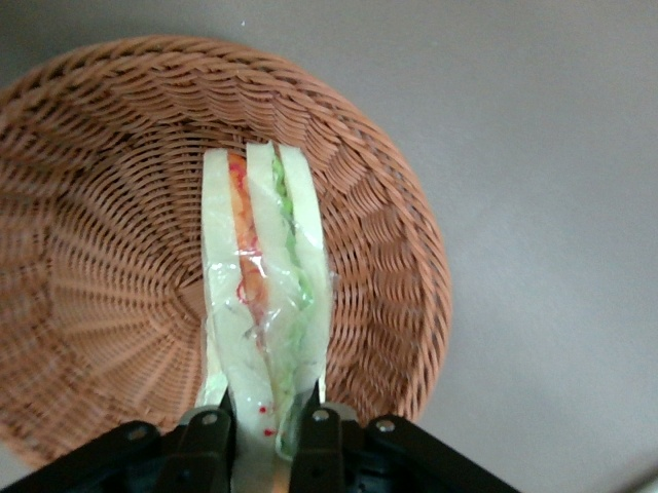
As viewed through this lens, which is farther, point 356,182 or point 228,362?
point 356,182

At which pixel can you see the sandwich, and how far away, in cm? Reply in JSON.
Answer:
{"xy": [265, 297], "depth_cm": 13.4}

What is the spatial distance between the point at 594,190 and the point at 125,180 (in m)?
0.303

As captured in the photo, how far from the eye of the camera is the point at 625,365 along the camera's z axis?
29.5 centimetres

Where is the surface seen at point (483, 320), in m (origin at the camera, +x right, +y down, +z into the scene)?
(0.108, 0.049, 0.284)

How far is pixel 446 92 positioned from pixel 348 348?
178 mm

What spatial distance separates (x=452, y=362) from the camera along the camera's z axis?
0.291 m

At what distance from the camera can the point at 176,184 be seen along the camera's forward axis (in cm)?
24.3

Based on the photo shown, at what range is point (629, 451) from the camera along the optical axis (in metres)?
0.312

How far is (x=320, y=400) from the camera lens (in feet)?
0.428

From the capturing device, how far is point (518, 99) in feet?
0.819

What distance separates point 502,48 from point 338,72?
101 mm

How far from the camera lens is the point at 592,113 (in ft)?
0.829

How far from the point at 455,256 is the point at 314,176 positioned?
0.111m

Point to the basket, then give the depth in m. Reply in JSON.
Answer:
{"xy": [93, 268], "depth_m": 0.255}

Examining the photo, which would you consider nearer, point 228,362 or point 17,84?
point 228,362

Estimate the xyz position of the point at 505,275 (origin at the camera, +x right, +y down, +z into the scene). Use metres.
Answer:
(0.121, 0.017, 0.277)

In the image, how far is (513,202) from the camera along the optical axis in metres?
0.265

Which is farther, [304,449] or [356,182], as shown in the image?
[356,182]
